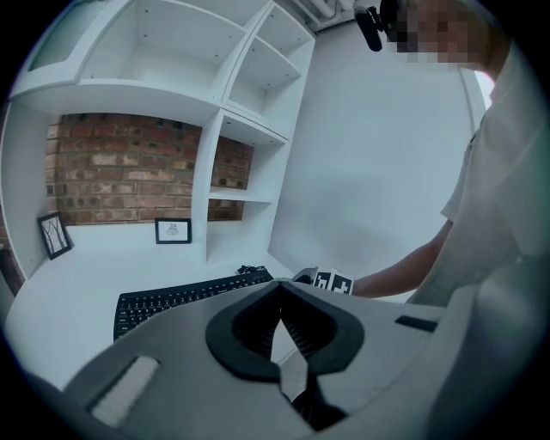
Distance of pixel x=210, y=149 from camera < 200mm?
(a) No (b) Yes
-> (a) No
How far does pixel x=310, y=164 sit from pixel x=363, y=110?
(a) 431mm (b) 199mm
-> (a) 431mm
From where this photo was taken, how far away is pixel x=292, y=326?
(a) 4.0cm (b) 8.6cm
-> (b) 8.6cm
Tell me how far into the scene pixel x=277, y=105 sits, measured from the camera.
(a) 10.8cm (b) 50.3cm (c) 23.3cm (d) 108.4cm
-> (b) 50.3cm
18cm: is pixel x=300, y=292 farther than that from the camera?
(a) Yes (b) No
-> (b) No
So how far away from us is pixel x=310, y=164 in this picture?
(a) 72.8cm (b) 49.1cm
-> (a) 72.8cm
